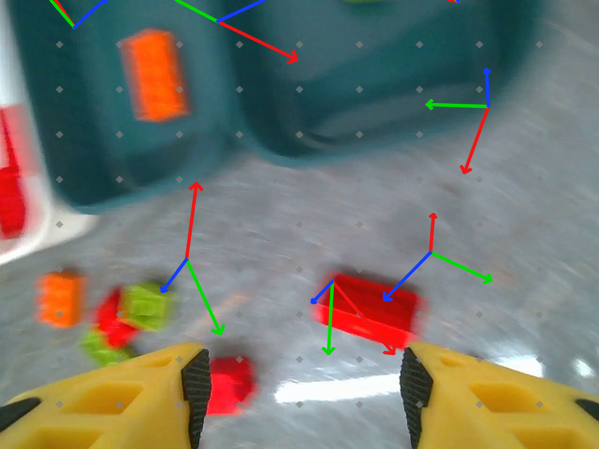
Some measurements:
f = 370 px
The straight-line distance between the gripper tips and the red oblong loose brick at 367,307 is 14.4 cm.
